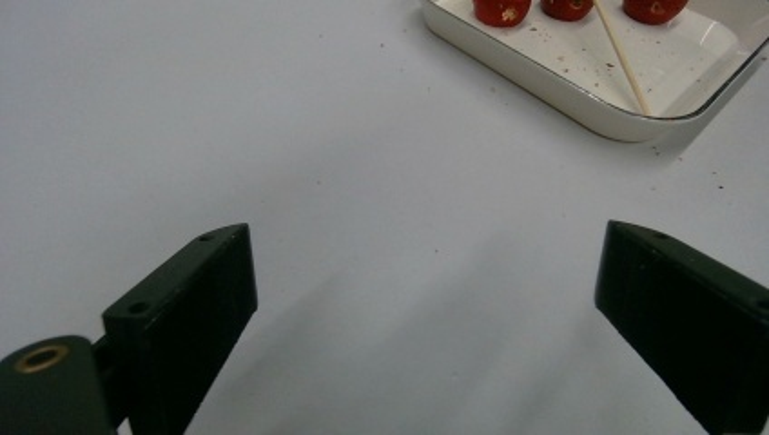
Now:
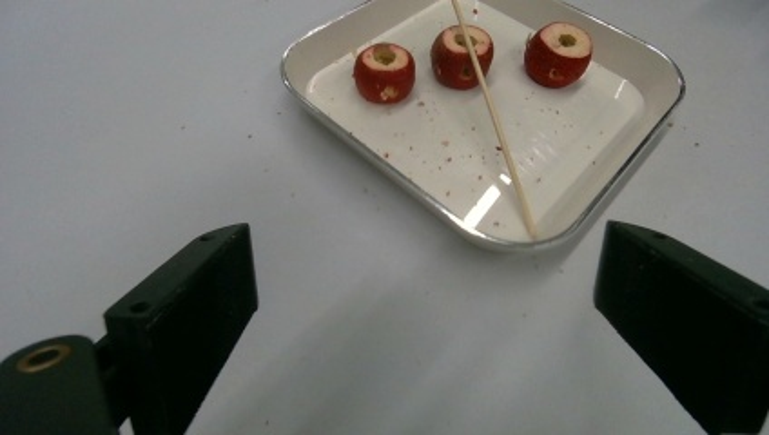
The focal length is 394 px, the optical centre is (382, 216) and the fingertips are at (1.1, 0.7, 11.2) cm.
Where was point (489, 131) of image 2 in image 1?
[599, 51]
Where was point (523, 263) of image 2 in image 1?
[645, 151]
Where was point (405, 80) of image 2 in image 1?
[525, 2]
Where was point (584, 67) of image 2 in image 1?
[685, 2]
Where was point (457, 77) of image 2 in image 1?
[569, 6]
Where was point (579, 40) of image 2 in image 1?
out of view
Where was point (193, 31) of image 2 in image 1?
out of view
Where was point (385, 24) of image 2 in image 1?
out of view
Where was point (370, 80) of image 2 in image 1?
[493, 1]
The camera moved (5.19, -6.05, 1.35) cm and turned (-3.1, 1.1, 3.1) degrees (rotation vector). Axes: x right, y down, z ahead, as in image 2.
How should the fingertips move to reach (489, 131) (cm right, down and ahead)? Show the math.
Same point in image 1: (599, 51)
Lens distortion: small
With the camera's turn undone = (599, 51) rotated by (3.1, -1.1, -3.1) degrees = (585, 16)
Shift in y = 16 - 131 = -115 px
Pixels from centre = 16 - 216 = -200 px
Depth = (focal length * move down - pixels from centre * move ahead) / shift = (394 * (-6.05) - (-200) * 1.35) / (-115) = (-2383.7 - (-270)) / (-115) = -2113.7 / (-115) = 18.4 cm
Right of the camera = (x - centre x) * depth / focal length = (489 - 382) * 18.4 / 394 = 5.0 cm
Down from the camera = (y - centre y) * depth / focal length = (131 - 216) * 18.4 / 394 = -4.0 cm
From the fingertips = (right, down, depth) - fingertips = (5.0, -4.0, 18.4) - (1.1, 0.7, 11.2) = (3.9, -4.7, 7.2) cm
Between the fingers? no
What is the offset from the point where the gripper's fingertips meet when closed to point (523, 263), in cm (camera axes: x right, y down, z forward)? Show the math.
Same point in image 1: (645, 151)
Lens distortion: small
With the camera's turn undone = (645, 151) rotated by (3.1, -1.1, -3.1) degrees = (633, 116)
Shift in y = 116 - 263 = -147 px
Pixels from centre = 116 - 216 = -100 px
Depth = (focal length * move down - pixels from centre * move ahead) / shift = (394 * (-6.05) - (-100) * 1.35) / (-147) = (-2383.7 - (-135)) / (-147) = -2248.7 / (-147) = 15.3 cm
Right of the camera = (x - centre x) * depth / focal length = (523 - 382) * 15.3 / 394 = 5.5 cm
Down from the camera = (y - centre y) * depth / focal length = (263 - 216) * 15.3 / 394 = 1.8 cm
From the fingertips = (right, down, depth) - fingertips = (5.5, 1.8, 15.3) - (1.1, 0.7, 11.2) = (4.4, 1.1, 4.1) cm
Between the fingers? no
